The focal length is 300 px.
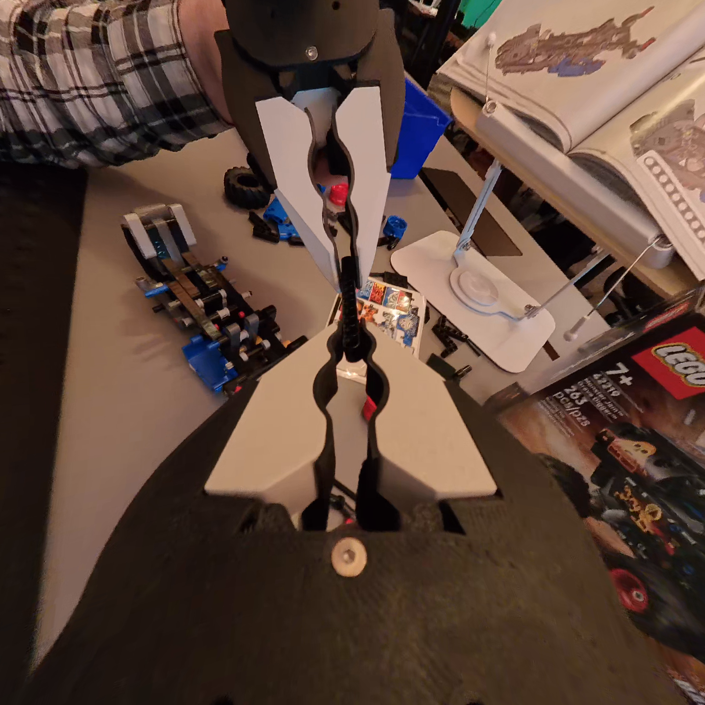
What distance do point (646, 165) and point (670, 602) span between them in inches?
11.95

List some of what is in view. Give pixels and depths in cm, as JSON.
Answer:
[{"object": "half-built chassis", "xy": [202, 293], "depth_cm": 23.8}, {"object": "sticker sheet", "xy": [385, 305], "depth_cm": 35.2}]

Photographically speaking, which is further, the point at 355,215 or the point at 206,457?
the point at 355,215

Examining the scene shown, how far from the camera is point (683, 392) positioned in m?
0.153

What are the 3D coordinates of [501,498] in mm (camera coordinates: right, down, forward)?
(32, 31, 62)

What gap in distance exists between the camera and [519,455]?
72mm

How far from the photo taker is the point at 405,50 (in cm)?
210.7

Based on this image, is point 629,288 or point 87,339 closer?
point 87,339

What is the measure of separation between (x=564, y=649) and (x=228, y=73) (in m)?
0.223

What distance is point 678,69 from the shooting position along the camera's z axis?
0.234m

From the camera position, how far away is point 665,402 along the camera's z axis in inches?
6.31

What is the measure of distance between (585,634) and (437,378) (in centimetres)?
6.3

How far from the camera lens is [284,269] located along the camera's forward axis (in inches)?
13.40

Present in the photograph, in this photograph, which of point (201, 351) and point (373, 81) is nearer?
point (373, 81)

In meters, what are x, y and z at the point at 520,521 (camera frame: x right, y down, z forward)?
(0.033, 0.033, 0.058)

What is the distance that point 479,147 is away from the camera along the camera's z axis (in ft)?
7.737

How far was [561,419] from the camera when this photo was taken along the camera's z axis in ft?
0.684

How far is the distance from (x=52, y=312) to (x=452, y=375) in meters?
0.358
